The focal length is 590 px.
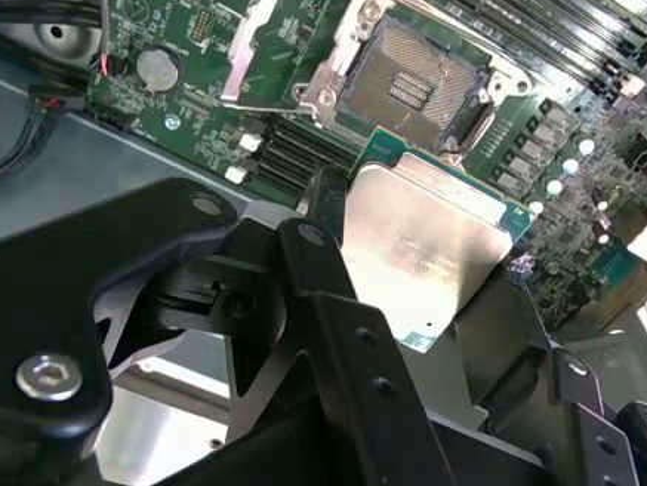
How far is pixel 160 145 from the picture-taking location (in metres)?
0.324

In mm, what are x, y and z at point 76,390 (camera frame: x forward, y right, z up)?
(63, -26, -16)

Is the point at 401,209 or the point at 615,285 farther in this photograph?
the point at 615,285

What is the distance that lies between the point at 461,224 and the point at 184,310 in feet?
0.233

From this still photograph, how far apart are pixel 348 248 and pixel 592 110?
0.205 meters

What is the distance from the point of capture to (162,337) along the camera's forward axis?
10.3 centimetres

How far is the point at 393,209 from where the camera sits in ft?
0.462

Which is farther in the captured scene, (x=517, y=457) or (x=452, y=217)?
(x=452, y=217)

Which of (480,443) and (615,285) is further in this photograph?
(615,285)

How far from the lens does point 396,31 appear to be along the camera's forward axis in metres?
0.277

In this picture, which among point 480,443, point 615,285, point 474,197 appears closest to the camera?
point 480,443

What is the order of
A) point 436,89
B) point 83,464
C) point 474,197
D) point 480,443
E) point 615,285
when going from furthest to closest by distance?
point 615,285 > point 436,89 > point 474,197 > point 480,443 > point 83,464

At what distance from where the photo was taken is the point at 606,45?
0.271 metres

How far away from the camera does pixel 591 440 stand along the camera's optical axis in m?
0.087

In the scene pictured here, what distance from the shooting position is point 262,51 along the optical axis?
0.957 ft

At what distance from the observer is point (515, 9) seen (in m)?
0.268

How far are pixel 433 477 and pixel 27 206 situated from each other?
0.227m

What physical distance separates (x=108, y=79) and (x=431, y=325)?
226 mm

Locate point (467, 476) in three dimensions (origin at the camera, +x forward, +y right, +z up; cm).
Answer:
(7.8, 2.0, -3.3)

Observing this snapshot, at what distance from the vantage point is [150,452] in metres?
0.400

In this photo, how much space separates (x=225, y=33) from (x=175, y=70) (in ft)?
0.100

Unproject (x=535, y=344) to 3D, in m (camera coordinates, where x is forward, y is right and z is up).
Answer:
(0.122, 0.046, -0.022)
